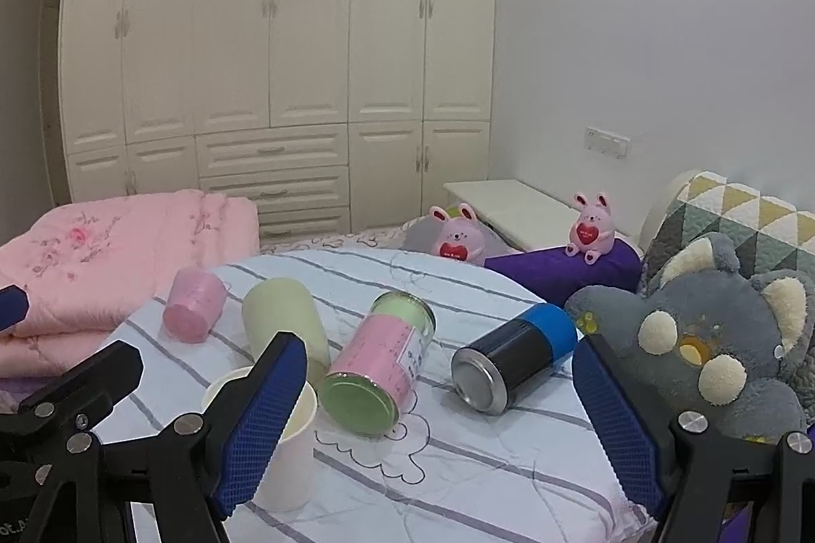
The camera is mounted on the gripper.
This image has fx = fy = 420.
depth order the small pink cup vs the blue-and-black can - farther: The small pink cup
grip width for the blue-and-black can: 5.3 centimetres
